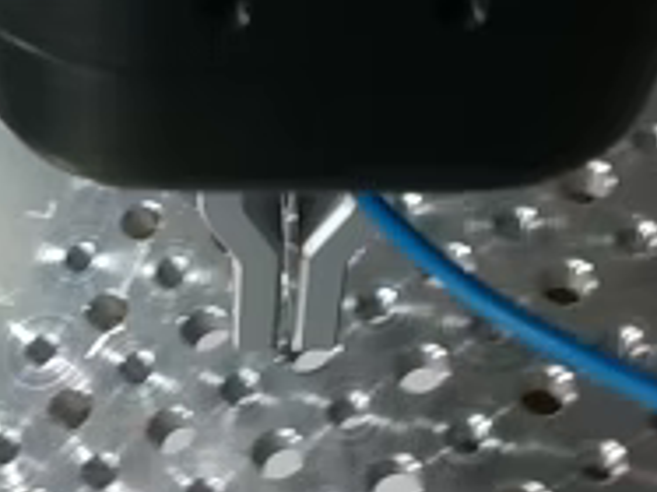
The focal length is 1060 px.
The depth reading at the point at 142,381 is 7.6 inches.
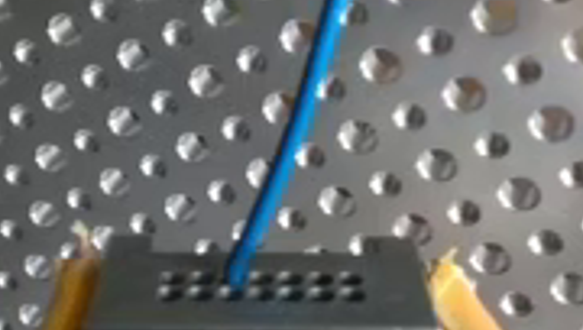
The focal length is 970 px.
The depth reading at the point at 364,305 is 4.6 inches.
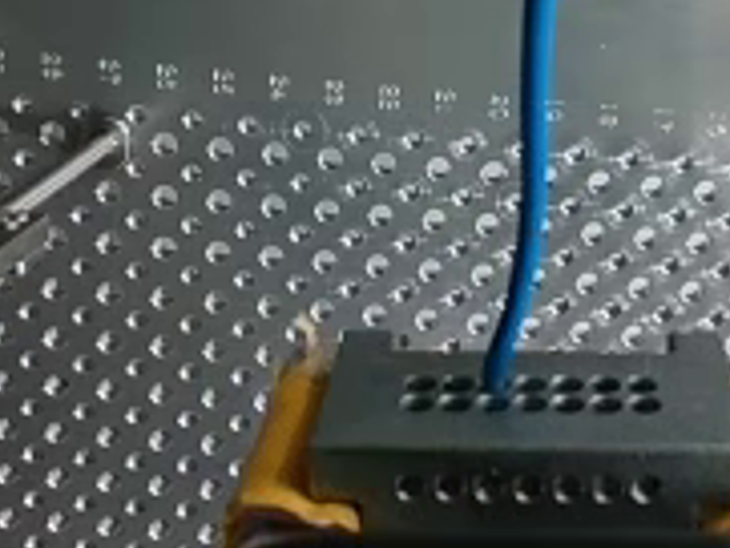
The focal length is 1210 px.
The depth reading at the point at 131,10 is 17.3 inches.
